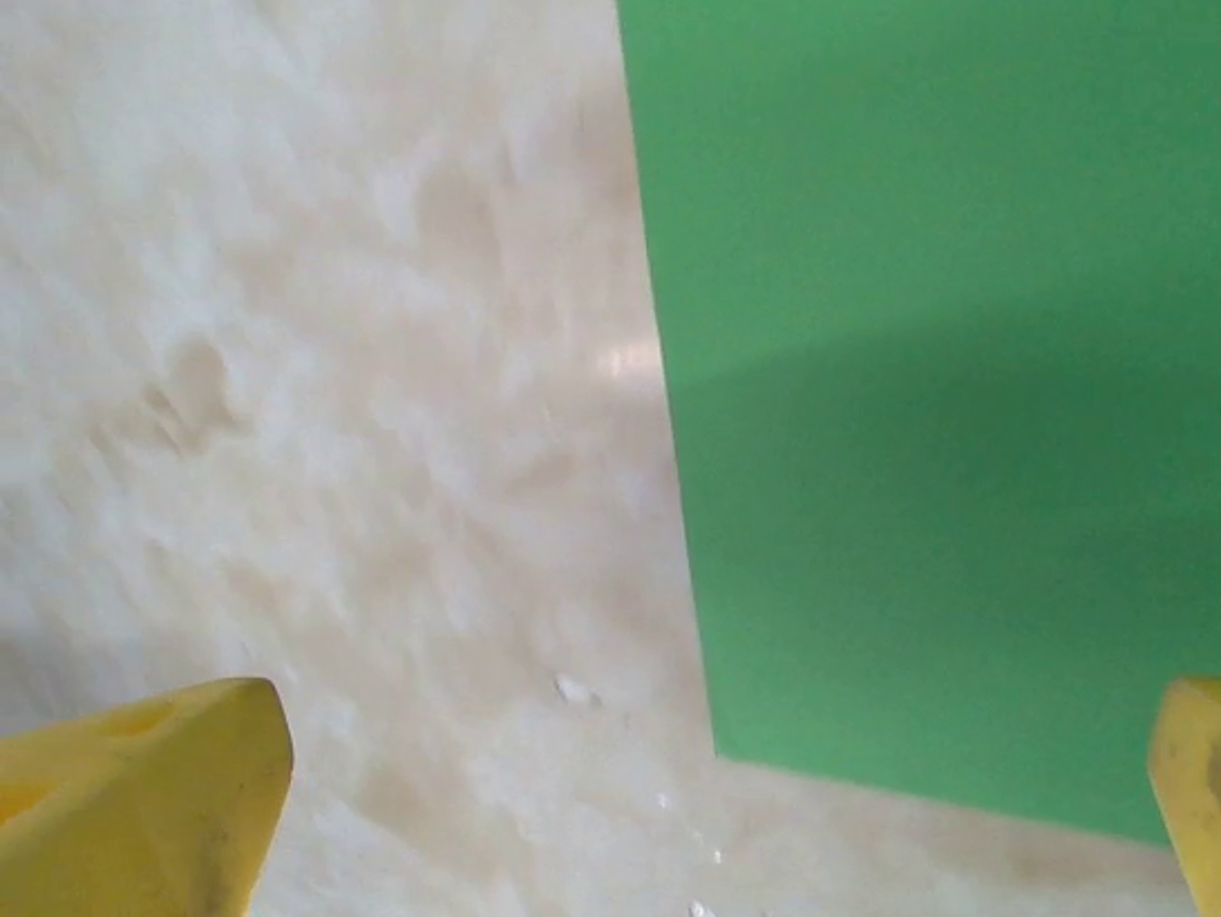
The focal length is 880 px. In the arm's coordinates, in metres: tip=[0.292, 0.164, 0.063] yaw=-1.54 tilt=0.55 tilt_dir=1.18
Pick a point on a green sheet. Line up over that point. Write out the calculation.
Green sheet: at (1036, 139)
Going straight down, the gripper lands at: (893, 536)
Error right in the picture ≈ 0.018 m
Error up in the picture ≈ 0.061 m
Picture right, in the arm's axes = (cos(yaw), sin(yaw)) = (cos(-1.54), sin(-1.54)) = (0.031, -1.000)
Picture up, in the arm's axes = (-sin(yaw), cos(yaw)) = (1.000, 0.031)
Move = error right · picture right + error up · picture up = 0.018 · (0.031, -1.000) + 0.061 · (1.000, 0.031) = (0.062, -0.016) m
New position = tip + move = (0.292, 0.164) + (0.062, -0.016) = (0.354, 0.148) m
Length of the move = √(0.062² + (-0.016)²) = 0.064 m
Lined up before moving (within 0.02 m)? 0.064 ≥ 0.02, so no
